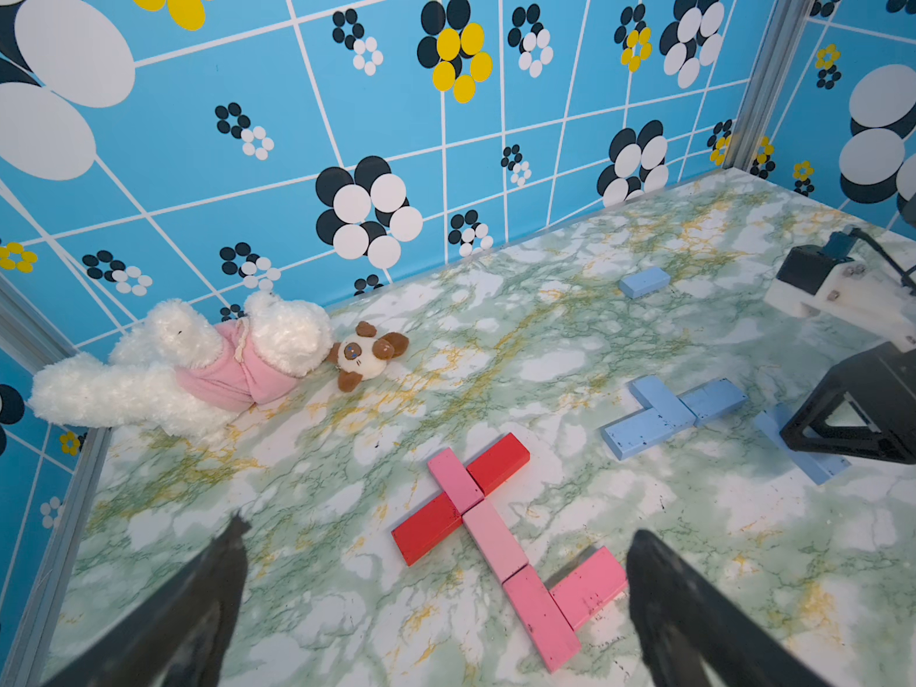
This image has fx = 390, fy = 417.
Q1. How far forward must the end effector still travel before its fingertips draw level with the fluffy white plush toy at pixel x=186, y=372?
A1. About 27.7 centimeters, forward only.

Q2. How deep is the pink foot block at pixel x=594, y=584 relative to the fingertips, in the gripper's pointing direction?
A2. 13.1 centimeters along the approach axis.

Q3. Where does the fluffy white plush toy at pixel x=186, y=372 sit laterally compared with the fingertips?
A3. Around 24.8 centimeters left.

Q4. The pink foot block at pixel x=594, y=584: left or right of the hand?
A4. Should be right.

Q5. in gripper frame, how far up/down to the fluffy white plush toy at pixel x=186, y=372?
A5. Go 13.0 centimeters down.

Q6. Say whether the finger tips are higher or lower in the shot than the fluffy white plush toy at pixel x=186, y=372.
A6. The finger tips are lower in the shot.

